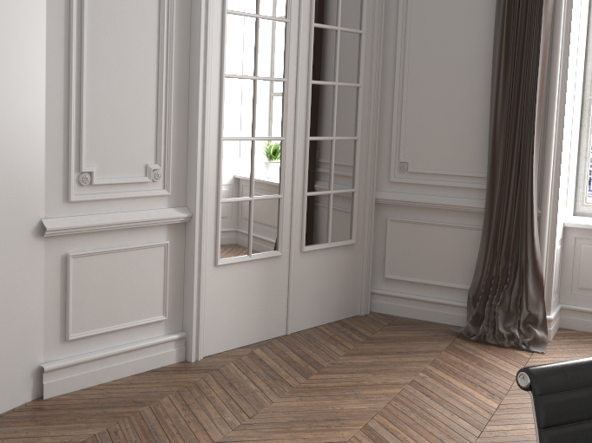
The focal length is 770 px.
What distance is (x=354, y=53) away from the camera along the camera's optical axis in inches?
188

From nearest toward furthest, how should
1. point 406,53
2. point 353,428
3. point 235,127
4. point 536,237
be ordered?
point 353,428
point 235,127
point 536,237
point 406,53

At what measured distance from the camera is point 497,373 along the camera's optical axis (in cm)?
415

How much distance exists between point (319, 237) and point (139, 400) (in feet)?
5.55

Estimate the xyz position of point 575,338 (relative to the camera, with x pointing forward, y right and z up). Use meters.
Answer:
(4.87, 1.70, -0.71)

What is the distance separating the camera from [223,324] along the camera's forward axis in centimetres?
421

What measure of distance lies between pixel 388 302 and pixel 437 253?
0.48m

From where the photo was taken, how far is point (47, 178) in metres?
3.33

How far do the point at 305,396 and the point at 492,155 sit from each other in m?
1.97

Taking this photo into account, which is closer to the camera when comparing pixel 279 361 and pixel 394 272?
pixel 279 361

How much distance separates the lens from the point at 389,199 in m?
5.09

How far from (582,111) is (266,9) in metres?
2.35

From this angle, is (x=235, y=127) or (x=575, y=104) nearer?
(x=235, y=127)

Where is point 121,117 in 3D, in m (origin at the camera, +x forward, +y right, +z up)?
(3.59, -0.83, 0.50)

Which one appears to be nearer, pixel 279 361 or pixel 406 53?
pixel 279 361

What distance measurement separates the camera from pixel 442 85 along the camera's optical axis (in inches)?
193

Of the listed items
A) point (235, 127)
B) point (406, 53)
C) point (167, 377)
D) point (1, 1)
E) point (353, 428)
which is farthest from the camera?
point (406, 53)

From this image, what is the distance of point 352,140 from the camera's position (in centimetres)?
486

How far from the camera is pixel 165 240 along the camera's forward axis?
389 centimetres

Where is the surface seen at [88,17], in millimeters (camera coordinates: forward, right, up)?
(3384, -938, 925)

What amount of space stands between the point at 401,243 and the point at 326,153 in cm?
87

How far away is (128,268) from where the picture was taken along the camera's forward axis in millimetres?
3725

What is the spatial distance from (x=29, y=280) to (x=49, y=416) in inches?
23.1
